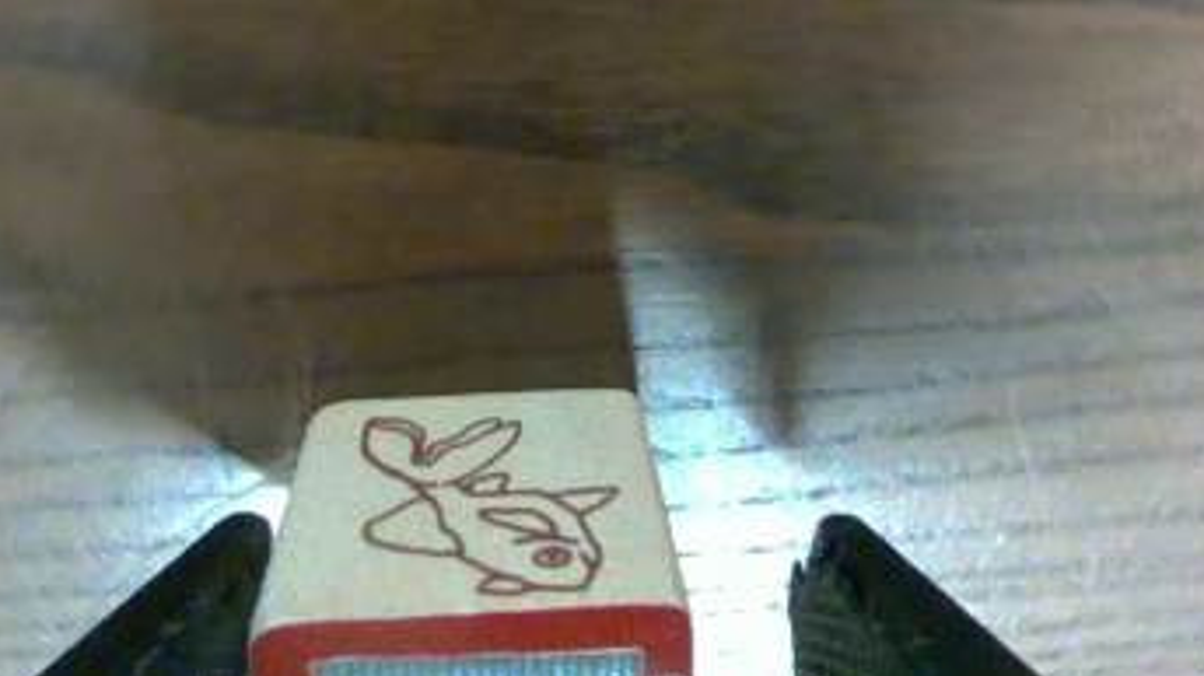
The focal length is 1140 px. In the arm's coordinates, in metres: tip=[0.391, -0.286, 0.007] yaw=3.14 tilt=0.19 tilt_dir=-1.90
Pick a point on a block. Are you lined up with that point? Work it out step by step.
Block: at (470, 632)
Going straight down, the gripper lands at: (518, 582)
Gap right in the image ≈ -0.005 m
Gap up in the image ≈ 0.009 m, ignoring height (the point only appears below the landing spot because of the viewpoint)
Image right, in the arm's axes = (cos(yaw), sin(yaw)) = (cos(3.14), sin(3.14)) = (-1.000, 0.002)
Image up, in the arm's axes = (-sin(yaw), cos(yaw)) = (-0.002, -1.000)
Move = gap right · image right + gap up · image up = -0.005 · (-1.000, 0.002) + 0.009 · (-0.002, -1.000) = (0.005, -0.009) m
Goal = tip + move = (0.391, -0.286) + (0.005, -0.009) = (0.396, -0.295) m
Length of the move = √(0.005² + (-0.009)²) = 0.010 m
Lined up (within 0.02 m)? 0.010 < 0.02, so yes
